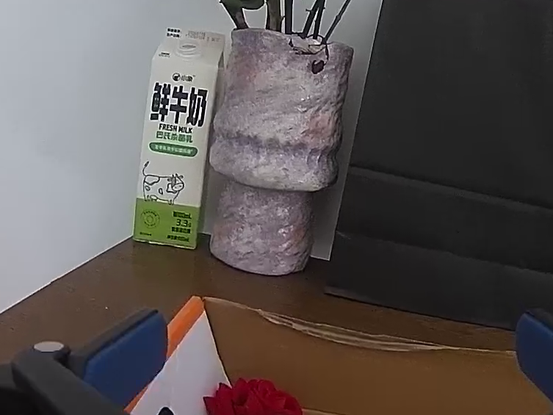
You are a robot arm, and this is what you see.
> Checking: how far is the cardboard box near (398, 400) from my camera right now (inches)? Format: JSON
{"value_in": 12.5}
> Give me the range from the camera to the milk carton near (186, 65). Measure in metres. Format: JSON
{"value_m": 0.546}
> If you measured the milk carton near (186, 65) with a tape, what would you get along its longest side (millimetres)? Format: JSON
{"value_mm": 232}
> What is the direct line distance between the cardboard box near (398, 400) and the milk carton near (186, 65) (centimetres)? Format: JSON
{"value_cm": 39.4}
